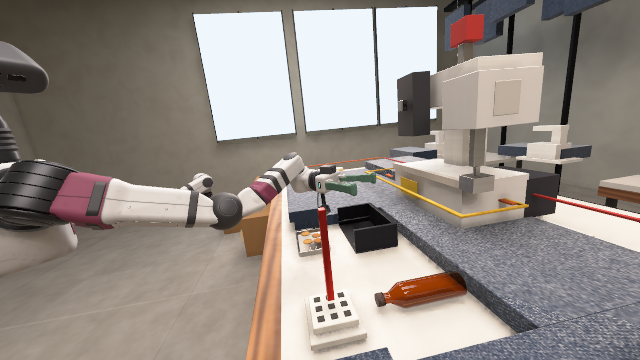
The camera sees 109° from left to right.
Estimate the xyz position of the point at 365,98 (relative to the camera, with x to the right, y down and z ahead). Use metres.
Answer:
(0.994, -1.780, 5.038)

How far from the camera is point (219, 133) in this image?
4.709 m

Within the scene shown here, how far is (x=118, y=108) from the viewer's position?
14.723 ft

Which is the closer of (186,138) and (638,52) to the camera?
(638,52)

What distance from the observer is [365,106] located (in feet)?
16.642

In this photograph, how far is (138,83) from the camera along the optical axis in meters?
4.458

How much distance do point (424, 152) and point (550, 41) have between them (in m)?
2.831

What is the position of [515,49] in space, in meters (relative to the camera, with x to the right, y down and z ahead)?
(3.486, -2.327, 4.113)

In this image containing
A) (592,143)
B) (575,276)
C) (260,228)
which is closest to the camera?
(575,276)

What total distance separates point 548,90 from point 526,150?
2.024 meters

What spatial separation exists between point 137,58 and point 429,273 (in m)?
5.886

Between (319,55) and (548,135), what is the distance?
4274 mm

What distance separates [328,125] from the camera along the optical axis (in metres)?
5.026

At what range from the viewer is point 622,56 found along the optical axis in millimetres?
2868

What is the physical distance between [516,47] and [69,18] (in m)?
7.953

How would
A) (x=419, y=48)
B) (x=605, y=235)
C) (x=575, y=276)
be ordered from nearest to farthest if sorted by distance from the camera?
(x=575, y=276) < (x=605, y=235) < (x=419, y=48)

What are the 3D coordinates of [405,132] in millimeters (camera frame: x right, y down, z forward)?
(346, -192, 933)

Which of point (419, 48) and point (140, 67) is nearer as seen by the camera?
point (140, 67)

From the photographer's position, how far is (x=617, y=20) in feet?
9.416

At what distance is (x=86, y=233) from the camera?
360.7cm

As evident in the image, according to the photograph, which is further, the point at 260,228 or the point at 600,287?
the point at 260,228

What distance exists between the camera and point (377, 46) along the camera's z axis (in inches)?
193.11

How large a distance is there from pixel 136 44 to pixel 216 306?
510.2 cm
